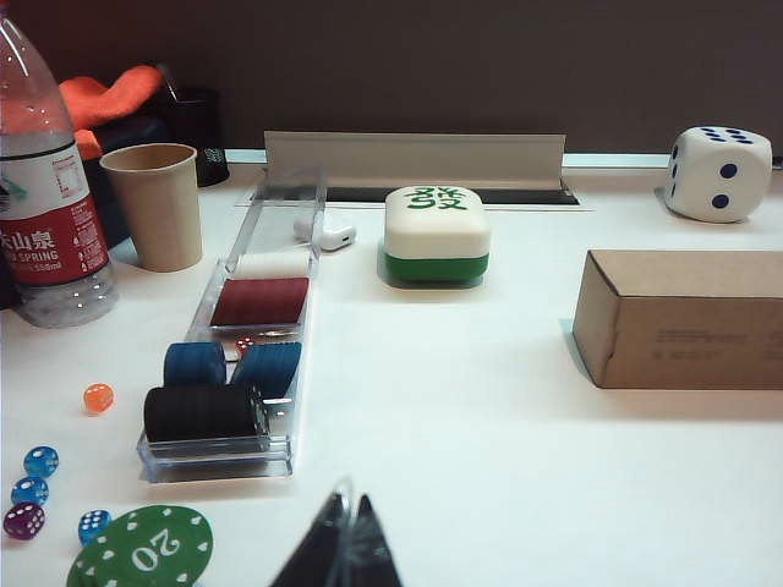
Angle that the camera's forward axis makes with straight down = 59 degrees
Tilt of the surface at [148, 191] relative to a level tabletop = 81 degrees
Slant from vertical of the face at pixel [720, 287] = 89 degrees
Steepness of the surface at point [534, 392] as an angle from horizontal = 0 degrees
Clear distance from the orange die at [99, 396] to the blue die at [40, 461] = 0.04 m
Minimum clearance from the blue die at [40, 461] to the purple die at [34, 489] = 0.01 m
